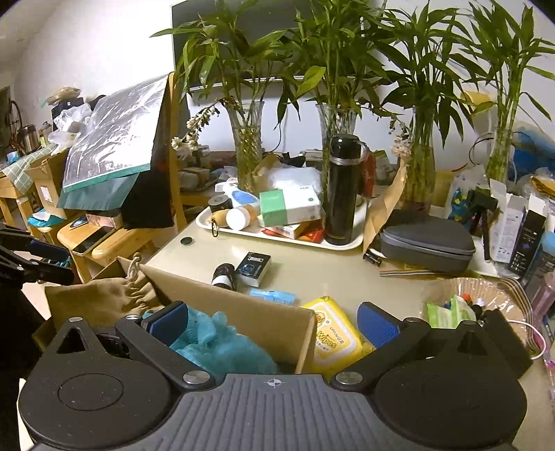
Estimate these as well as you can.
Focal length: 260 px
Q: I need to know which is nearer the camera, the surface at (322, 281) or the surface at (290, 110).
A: The surface at (322, 281) is closest.
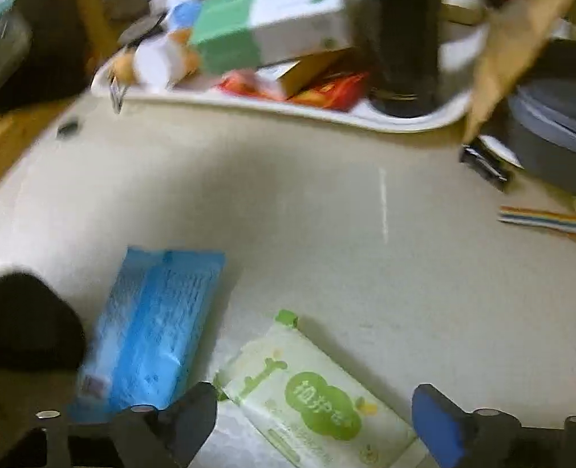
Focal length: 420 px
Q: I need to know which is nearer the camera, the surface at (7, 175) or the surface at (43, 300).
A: The surface at (43, 300) is closest.
